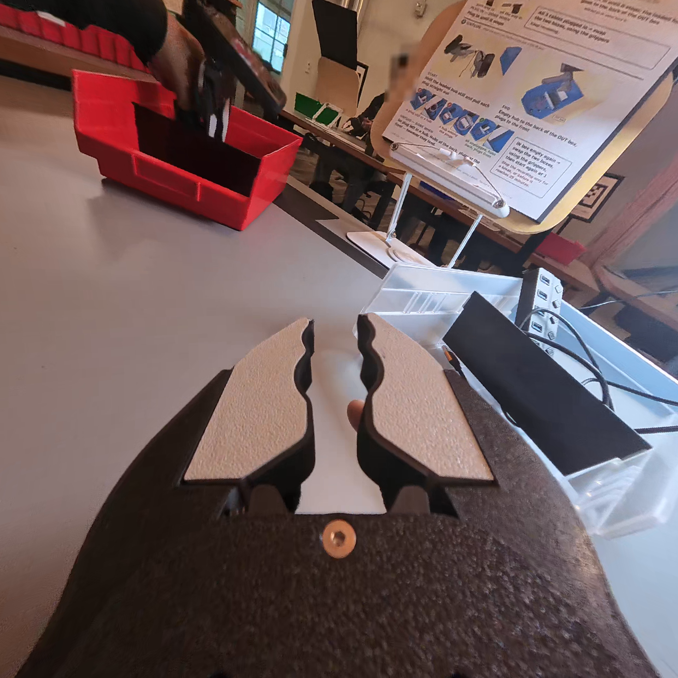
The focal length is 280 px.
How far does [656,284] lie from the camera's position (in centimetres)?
190.3

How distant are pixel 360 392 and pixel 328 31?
225.9 centimetres

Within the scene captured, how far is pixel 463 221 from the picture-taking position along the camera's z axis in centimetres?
145.7

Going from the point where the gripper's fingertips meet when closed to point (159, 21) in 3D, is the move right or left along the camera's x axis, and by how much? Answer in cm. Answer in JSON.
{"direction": "left", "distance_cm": 20.2}

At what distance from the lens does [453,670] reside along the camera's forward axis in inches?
1.45

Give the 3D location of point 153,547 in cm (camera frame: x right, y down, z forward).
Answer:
(-3.4, 3.8, 5.2)

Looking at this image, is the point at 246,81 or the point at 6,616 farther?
the point at 246,81

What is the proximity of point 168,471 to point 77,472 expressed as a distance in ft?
0.429

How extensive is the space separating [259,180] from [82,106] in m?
0.201

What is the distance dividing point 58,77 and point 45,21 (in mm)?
115

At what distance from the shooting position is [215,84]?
0.378 m

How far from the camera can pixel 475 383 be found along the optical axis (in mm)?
344

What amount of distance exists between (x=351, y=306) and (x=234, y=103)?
5.637 metres

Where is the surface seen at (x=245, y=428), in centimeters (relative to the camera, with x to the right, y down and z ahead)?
(-2.4, 2.3, 7.4)

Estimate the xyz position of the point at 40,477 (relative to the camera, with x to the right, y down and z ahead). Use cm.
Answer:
(-14.6, 6.8, 13.9)

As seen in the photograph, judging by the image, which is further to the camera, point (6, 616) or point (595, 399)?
point (595, 399)

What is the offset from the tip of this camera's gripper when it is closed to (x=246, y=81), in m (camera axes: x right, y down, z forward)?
(-0.122, -0.333, 0.233)

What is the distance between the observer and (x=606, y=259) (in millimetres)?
2003

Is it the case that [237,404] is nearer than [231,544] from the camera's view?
No

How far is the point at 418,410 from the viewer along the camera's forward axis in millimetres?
79

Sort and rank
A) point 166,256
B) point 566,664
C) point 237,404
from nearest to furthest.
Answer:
1. point 566,664
2. point 237,404
3. point 166,256

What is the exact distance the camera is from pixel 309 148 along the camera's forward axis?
1922mm

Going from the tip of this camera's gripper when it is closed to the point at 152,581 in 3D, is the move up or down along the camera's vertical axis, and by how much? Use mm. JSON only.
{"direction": "down", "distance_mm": 46}

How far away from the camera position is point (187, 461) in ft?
0.218

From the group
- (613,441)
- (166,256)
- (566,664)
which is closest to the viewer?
(566,664)

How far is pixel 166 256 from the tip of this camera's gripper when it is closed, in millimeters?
254

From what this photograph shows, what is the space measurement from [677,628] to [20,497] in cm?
42.0
